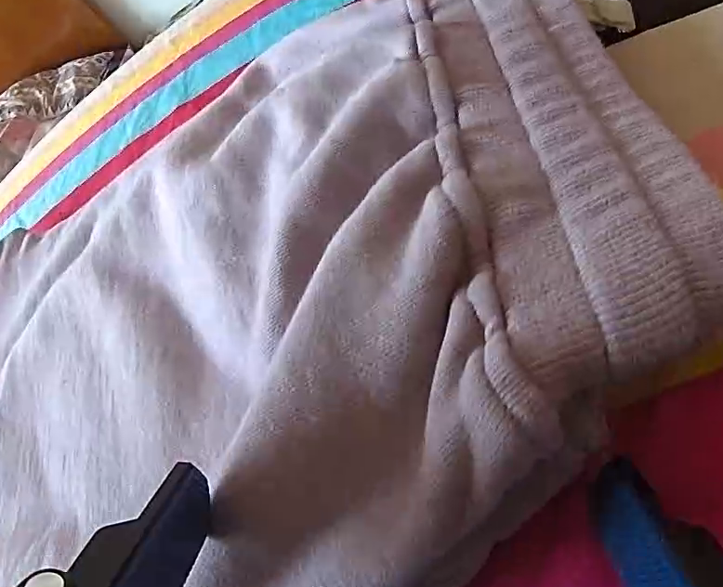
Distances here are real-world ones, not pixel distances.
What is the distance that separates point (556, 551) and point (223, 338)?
109mm

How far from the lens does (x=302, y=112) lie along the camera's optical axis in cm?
18.9

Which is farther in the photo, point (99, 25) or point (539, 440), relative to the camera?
point (99, 25)

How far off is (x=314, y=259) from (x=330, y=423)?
0.050m

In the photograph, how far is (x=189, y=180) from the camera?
207mm

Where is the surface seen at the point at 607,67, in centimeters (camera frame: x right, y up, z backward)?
(7.0, 6.7, -14.7)

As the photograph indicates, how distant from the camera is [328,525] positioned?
0.114 meters

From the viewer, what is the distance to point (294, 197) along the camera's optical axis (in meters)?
0.163

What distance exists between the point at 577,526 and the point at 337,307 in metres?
0.073

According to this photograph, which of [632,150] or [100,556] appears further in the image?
[632,150]

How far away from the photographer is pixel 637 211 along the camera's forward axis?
0.111 m

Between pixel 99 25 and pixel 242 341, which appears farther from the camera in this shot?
pixel 99 25

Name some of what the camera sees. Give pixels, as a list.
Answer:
- pants (301, 286)

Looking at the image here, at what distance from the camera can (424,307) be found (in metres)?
0.121

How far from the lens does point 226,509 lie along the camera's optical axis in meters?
0.119

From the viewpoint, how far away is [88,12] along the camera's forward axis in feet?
4.512

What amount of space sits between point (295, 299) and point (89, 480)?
0.099m

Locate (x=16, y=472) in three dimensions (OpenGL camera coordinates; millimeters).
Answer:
(-145, -71, -199)
